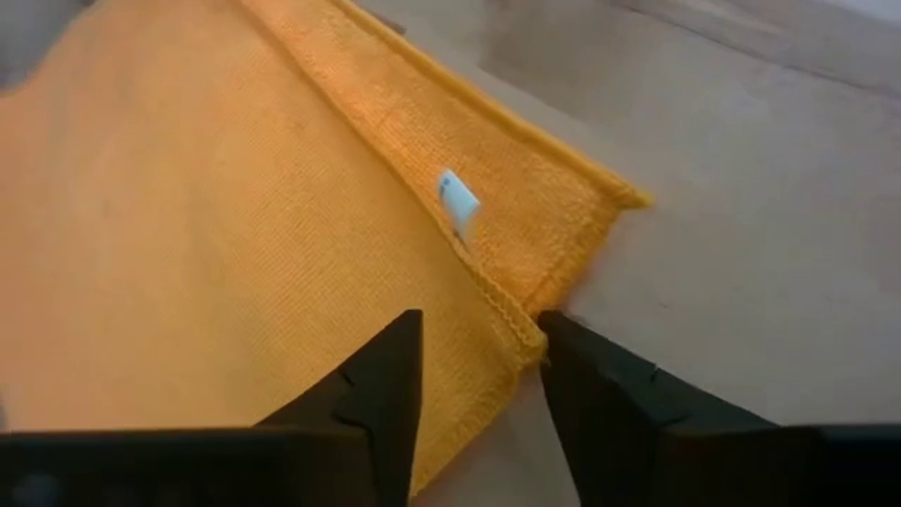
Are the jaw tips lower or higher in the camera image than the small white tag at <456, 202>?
The jaw tips are lower in the camera image.

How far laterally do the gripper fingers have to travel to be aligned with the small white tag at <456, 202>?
Taken left-right from the claw, the small white tag at <456, 202> is located 0.008 m left.

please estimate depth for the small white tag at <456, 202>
The estimated depth of the small white tag at <456, 202> from the camera is 0.128 m.

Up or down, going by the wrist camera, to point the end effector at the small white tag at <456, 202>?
In the gripper's camera frame, the direction toward the small white tag at <456, 202> is up.

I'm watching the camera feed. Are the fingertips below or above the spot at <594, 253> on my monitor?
In the frame, the fingertips are below the spot at <594, 253>.

